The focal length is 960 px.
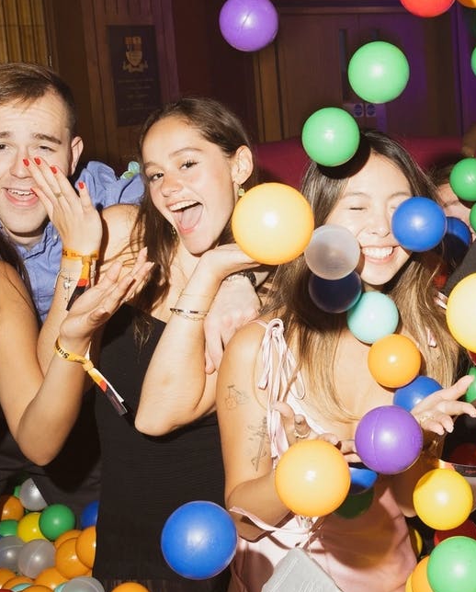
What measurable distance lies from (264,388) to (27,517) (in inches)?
60.1

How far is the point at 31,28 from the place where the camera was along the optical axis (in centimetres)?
514

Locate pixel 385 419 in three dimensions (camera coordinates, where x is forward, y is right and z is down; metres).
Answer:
(1.36, 0.21, 0.18)

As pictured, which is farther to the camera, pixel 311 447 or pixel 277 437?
pixel 277 437

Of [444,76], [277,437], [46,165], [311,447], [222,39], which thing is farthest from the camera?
[444,76]

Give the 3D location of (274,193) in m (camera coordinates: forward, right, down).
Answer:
(1.36, 0.05, -0.15)

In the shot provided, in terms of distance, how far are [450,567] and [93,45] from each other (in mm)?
4324

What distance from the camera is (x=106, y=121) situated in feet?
17.7

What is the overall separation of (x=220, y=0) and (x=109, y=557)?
419cm

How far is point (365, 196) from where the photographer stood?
166 centimetres

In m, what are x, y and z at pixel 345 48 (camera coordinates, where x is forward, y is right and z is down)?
(6.33, 0.72, -1.67)

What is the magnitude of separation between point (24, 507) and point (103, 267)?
1.25 metres

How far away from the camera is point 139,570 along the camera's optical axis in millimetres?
2215

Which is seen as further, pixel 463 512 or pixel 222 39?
pixel 222 39

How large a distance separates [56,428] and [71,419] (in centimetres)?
3

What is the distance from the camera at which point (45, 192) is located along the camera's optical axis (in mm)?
2043

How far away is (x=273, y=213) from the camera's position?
4.43 feet

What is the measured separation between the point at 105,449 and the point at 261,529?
2.15ft

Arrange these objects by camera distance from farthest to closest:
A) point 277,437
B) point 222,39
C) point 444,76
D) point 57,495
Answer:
point 444,76
point 222,39
point 57,495
point 277,437

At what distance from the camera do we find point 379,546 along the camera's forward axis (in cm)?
176

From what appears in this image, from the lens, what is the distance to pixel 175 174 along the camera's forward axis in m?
1.95

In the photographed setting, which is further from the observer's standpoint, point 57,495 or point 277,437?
point 57,495

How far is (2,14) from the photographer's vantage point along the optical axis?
5025mm
